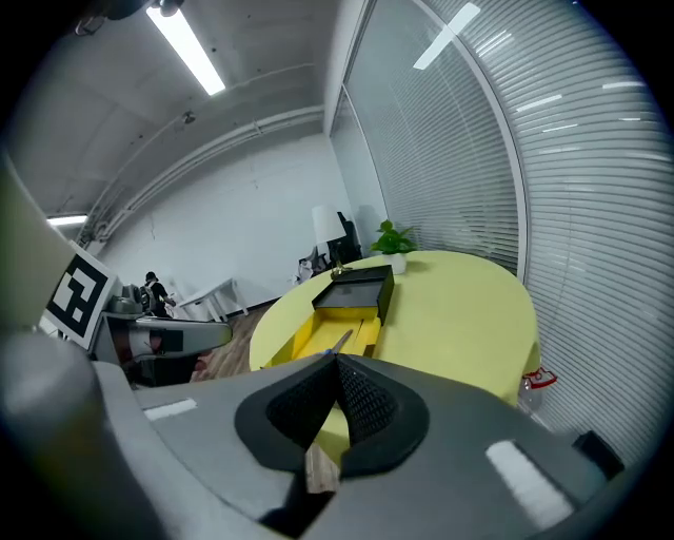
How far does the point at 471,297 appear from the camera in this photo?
365 millimetres

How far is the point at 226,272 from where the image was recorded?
2.537 meters

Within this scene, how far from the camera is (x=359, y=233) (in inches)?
95.19

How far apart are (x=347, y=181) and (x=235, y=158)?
1989 mm

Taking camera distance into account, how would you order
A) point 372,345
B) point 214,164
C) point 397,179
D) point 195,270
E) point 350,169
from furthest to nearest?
point 195,270 → point 214,164 → point 350,169 → point 397,179 → point 372,345

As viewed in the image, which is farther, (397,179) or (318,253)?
(318,253)

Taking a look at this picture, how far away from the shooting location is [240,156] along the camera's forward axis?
2.117 meters

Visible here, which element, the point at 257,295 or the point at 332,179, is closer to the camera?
the point at 332,179

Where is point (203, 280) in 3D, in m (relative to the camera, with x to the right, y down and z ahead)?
(-2.525, 0.151, 2.497)

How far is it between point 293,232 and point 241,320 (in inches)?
69.44

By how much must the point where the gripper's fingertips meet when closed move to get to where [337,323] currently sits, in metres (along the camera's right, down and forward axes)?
(0.008, 0.096, 0.342)

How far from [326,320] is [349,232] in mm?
2130

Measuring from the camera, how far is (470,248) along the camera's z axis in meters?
0.659

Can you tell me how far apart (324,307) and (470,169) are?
2.693ft

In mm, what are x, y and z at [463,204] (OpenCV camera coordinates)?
(604, -324, 606)

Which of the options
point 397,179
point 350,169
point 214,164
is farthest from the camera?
point 214,164

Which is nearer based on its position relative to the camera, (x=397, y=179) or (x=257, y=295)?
(x=397, y=179)

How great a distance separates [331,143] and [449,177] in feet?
7.522

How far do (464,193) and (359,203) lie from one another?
4.931 feet

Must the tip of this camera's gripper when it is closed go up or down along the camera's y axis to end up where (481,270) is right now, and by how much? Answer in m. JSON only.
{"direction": "up", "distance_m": 0.059}

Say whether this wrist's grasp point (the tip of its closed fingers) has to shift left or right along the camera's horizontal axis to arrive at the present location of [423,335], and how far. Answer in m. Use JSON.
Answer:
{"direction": "right", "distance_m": 0.199}

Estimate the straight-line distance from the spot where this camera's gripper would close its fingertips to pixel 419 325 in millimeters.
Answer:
327

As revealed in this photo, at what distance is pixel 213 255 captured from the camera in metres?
2.439

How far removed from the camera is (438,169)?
2.174ft

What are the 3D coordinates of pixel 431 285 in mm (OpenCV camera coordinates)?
(323, 45, 499)

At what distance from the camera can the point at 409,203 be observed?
1025mm

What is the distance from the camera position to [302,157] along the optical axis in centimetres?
224.6
